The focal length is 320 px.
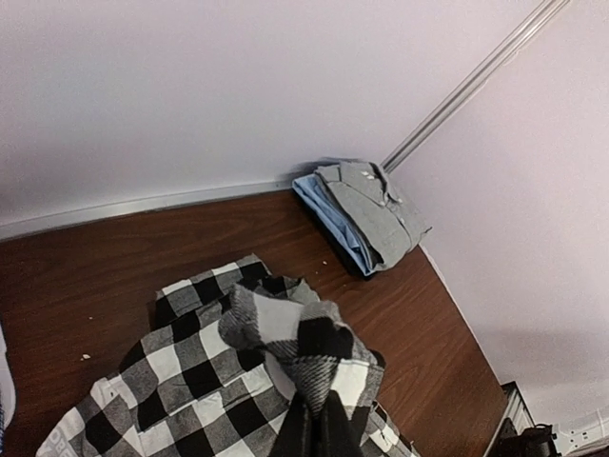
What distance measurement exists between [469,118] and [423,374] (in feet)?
1.957

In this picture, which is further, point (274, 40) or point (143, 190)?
point (143, 190)

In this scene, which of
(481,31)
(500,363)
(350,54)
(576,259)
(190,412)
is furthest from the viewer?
(500,363)

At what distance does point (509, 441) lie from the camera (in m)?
0.525

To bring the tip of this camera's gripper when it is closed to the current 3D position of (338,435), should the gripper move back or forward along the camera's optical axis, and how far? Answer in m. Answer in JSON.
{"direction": "back", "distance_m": 0.027}

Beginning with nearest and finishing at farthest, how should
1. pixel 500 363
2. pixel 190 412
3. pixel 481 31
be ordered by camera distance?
pixel 190 412, pixel 481 31, pixel 500 363

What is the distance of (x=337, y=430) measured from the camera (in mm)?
68

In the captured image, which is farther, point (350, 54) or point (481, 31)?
point (481, 31)

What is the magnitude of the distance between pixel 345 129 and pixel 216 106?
29.5 cm

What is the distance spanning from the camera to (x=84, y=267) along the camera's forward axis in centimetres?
33.6

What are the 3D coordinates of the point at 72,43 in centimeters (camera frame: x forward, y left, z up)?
(19.6, 21.7, 17.6)

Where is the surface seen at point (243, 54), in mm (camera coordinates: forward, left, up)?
(328, 81, 215)

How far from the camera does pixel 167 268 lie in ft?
1.331

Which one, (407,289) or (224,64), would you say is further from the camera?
(407,289)

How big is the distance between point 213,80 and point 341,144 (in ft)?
1.155

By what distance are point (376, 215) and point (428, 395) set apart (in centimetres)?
36.0

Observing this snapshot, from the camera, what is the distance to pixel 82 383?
0.268 meters

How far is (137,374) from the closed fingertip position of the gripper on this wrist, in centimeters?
28.5

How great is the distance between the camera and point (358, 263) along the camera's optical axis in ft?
1.886

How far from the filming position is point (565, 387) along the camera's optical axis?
1.928ft

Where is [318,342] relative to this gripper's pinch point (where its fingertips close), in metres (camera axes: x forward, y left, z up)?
(0.001, -0.001, 0.021)

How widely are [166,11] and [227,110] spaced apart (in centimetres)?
17.7

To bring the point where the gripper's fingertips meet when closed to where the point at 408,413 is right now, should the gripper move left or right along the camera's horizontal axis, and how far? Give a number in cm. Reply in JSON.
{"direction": "right", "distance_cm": 16.6}

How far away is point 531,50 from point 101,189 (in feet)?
2.918

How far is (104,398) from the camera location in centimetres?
24.9

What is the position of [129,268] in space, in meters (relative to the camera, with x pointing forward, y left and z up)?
(0.373, 0.240, -0.040)

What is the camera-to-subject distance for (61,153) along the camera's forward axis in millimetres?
286
